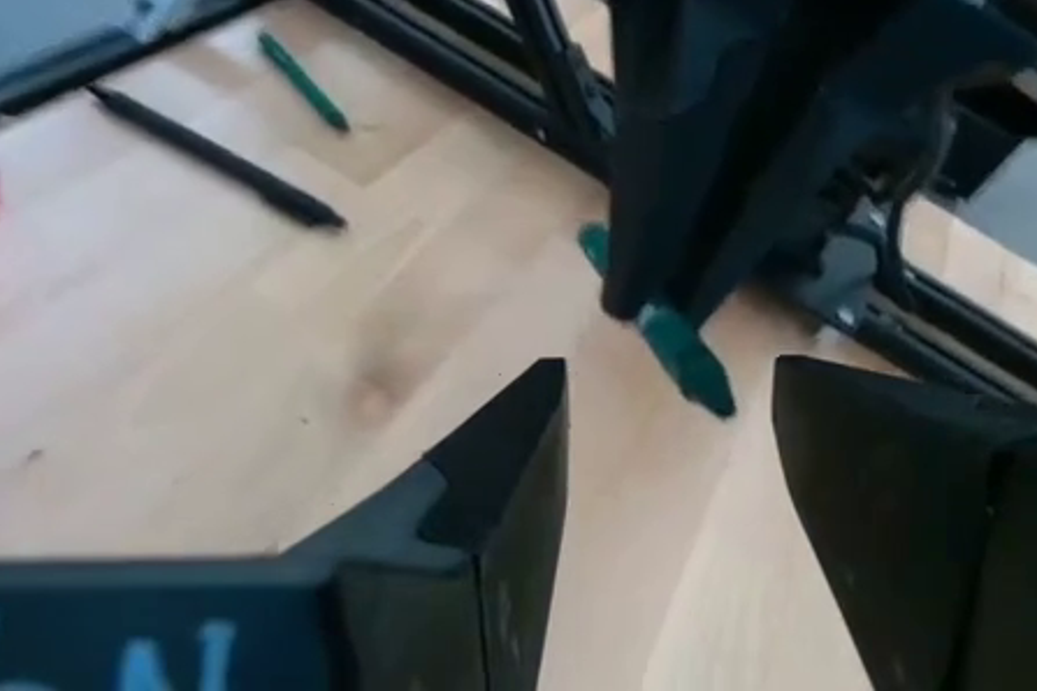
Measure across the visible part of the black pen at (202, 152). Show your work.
True size: about 14.6 cm
Edges: (90, 90), (339, 228)
Size in pixels = sqrt((339 - 90)^2 + (228 - 90)^2) = 285 px
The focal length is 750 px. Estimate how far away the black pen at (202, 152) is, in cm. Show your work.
Distance = focal length * true size / size in pixels = 750 * 14.6 / 285 = 38.4 cm
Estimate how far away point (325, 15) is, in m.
0.48
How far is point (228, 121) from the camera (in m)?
0.40
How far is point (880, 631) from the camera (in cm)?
7.8
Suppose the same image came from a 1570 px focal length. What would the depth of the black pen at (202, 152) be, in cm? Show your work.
Distance = focal length * true size / size in pixels = 1570 * 14.6 / 285 = 80.4 cm
